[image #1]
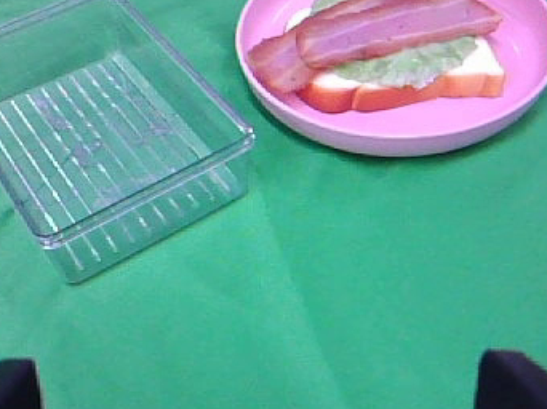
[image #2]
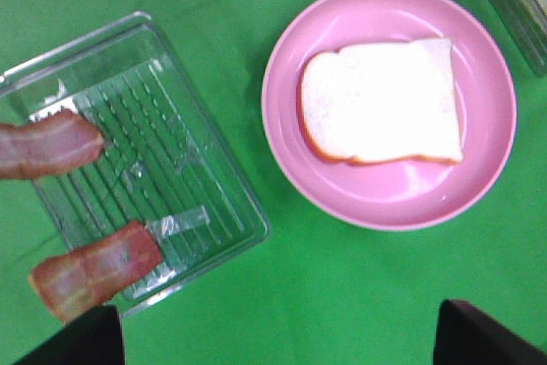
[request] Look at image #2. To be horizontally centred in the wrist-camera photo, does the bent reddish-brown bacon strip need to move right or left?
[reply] right
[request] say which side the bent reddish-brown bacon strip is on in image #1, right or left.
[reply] right
